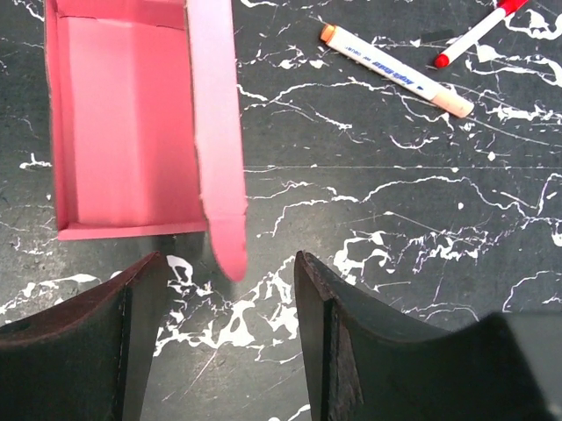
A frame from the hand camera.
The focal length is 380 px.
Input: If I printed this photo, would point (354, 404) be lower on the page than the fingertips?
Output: yes
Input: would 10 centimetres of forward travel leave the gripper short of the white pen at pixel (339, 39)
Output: yes
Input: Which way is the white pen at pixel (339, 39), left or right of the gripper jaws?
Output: right
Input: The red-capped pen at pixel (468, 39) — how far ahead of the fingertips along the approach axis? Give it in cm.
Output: 19.4 centimetres
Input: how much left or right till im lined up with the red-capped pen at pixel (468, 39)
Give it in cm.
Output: 17.3 centimetres to the right
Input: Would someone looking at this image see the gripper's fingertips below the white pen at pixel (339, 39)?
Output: yes
